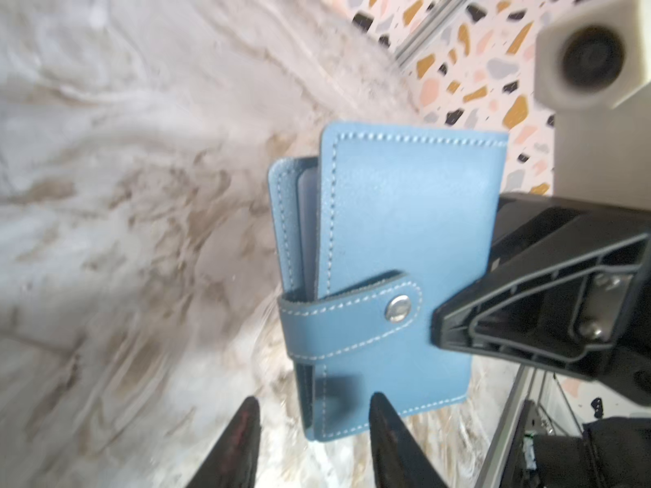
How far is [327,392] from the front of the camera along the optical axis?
94mm

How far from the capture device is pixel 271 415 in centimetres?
16.9

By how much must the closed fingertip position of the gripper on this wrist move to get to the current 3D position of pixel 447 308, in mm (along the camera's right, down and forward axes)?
(48, -31, 9)

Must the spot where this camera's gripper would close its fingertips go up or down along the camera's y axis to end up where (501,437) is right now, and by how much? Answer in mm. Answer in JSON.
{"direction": "down", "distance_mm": 178}

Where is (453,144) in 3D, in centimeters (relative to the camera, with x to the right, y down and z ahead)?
(4.0, -2.9, 9.0)

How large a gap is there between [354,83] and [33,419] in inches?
19.84

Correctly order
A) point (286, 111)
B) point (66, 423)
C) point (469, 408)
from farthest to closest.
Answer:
point (469, 408)
point (286, 111)
point (66, 423)

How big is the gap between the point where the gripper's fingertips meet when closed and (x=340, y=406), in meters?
0.010

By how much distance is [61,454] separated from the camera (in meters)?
0.107

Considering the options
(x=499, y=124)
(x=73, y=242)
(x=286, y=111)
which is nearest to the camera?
(x=73, y=242)

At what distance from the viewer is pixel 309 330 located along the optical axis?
8.4cm

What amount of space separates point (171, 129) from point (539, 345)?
24.6cm

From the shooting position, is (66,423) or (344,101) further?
(344,101)

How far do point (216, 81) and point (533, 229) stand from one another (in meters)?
0.261

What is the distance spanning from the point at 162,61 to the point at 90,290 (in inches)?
7.00

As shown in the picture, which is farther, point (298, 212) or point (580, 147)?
point (580, 147)

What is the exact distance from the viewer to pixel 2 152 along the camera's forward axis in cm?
13.0

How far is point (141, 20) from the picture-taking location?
0.711 ft

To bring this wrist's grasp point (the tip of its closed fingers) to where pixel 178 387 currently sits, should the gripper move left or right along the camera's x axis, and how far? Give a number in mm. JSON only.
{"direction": "left", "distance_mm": 76}

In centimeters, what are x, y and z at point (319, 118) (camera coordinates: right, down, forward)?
(-0.8, -14.6, 34.6)

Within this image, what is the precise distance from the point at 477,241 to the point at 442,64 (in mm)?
742

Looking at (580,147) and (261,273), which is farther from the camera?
(261,273)

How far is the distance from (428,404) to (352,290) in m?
0.065

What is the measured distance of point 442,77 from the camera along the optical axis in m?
0.689

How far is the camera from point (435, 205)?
0.092 m

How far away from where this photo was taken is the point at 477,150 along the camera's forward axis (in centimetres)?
9.4

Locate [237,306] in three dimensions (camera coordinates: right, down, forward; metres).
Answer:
(-0.060, 0.040, 0.182)
